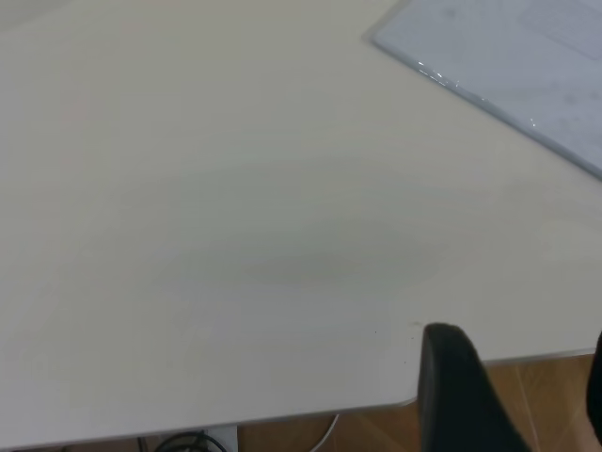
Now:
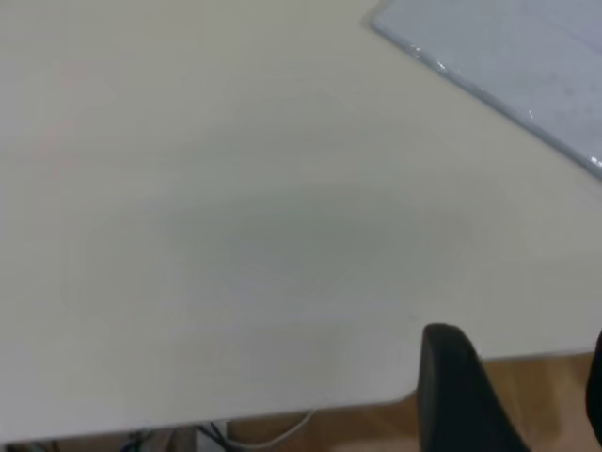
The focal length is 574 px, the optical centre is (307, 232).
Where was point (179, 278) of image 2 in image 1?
[186, 285]
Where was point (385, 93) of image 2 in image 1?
[387, 105]
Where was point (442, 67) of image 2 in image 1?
[443, 79]
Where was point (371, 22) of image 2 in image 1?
[372, 38]
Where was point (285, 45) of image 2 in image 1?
[289, 61]
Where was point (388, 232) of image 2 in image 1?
[392, 237]
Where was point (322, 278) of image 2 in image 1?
[328, 283]
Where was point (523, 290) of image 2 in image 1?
[529, 293]
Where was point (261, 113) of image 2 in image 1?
[267, 126]
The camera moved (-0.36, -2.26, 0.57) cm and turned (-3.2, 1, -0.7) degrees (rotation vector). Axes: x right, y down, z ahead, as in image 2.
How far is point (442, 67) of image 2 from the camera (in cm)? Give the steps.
Match in image 1: (443, 79)
Lens distortion: small
With the camera's turn undone = (443, 79) rotated by (3.2, -1, 0.7) degrees = (437, 46)
Parallax in y = 46 − 67 = -21 px
Pixels from centre = 46 − 232 = -186 px
Depth = (focal length × move down − pixels from centre × move ahead) / parallax = (574 × (-2.26) − (-186) × 0.57) / (-21) = (-1297.24 − (-106.02)) / (-21) = -1191.22 / (-21) = 56.7 cm
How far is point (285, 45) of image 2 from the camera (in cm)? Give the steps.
Match in image 1: (289, 61)
Lens distortion: small
With the camera's turn undone = (289, 61) rotated by (3.2, -1, 0.7) degrees = (281, 25)
Parallax in y = 25 − 45 = -20 px
Pixels from centre = 25 − 232 = -207 px
Depth = (focal length × move down − pixels from centre × move ahead) / parallax = (574 × (-2.26) − (-207) × 0.57) / (-20) = (-1297.24 − (-117.99)) / (-20) = -1179.25 / (-20) = 59.0 cm
